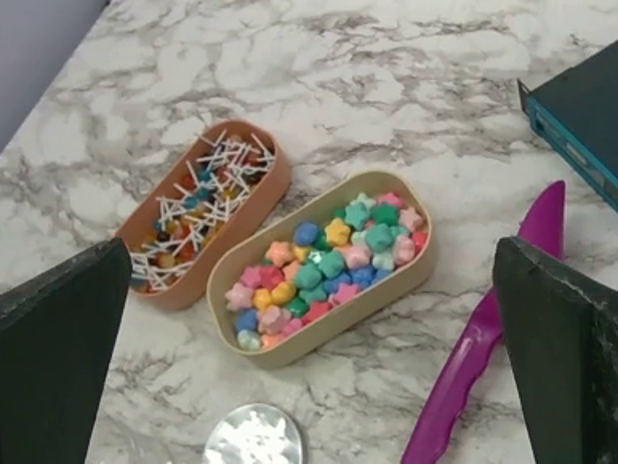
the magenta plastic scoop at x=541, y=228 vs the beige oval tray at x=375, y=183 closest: the magenta plastic scoop
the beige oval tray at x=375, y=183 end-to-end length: 194 mm
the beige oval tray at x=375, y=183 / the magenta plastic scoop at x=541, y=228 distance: 152 mm
